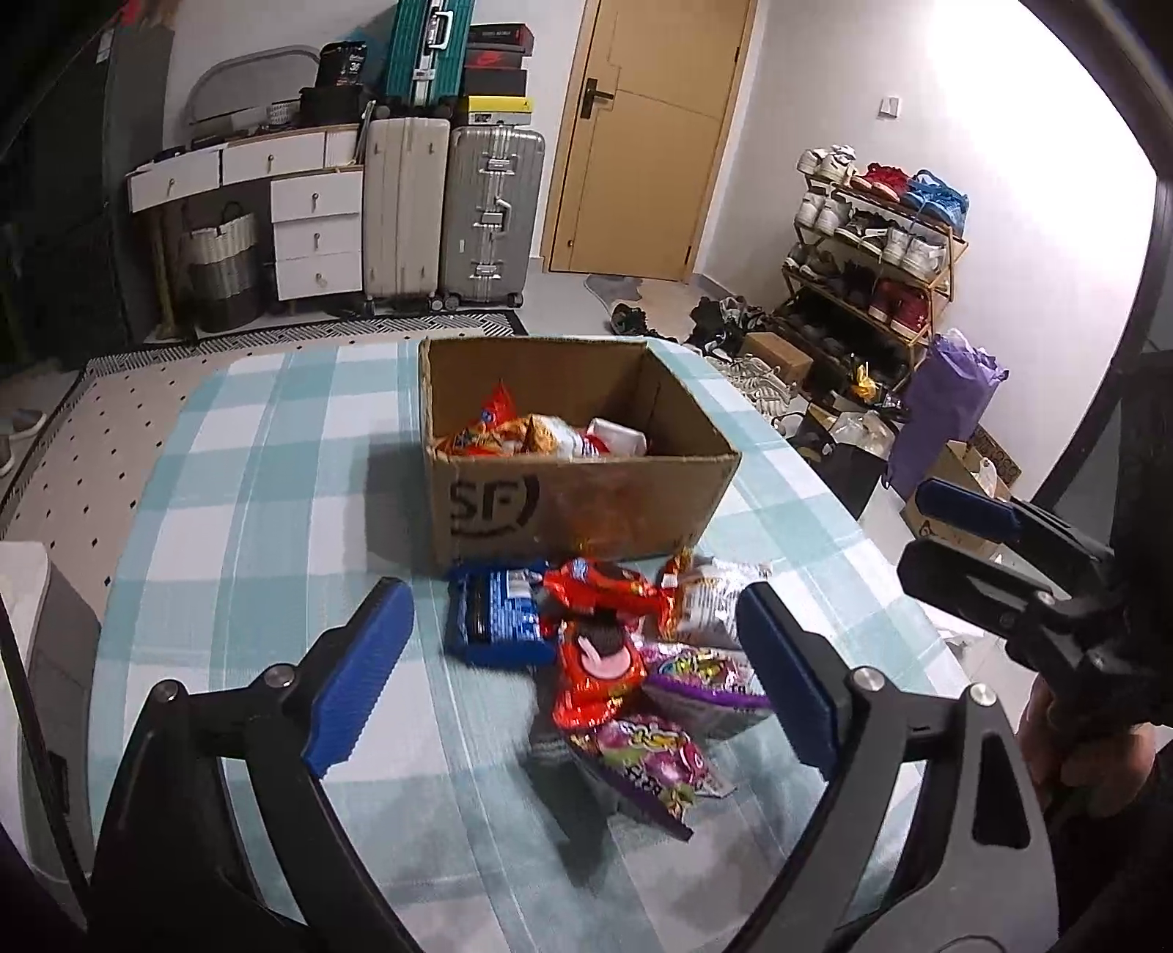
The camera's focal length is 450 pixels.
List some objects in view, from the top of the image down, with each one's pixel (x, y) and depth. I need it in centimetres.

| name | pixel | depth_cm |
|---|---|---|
| silver suitcase | [406, 159] | 122.1 |
| silver suitcase | [495, 173] | 136.2 |
| red shoe | [891, 183] | 106.6 |
| white drawer desk | [316, 188] | 116.6 |
| red shoe | [886, 300] | 121.4 |
| red shoe | [911, 318] | 115.1 |
| brown cardboard box | [791, 364] | 145.8 |
| purple plastic bag | [946, 398] | 103.6 |
| red snack bag | [478, 438] | 31.1 |
| brown cardboard box | [524, 506] | 26.4 |
| red snack bag | [583, 586] | 25.7 |
| blue snack package | [497, 622] | 24.8 |
| red snack bag | [601, 666] | 23.1 |
| purple snack bag | [711, 692] | 20.5 |
| purple snack bag | [652, 763] | 16.9 |

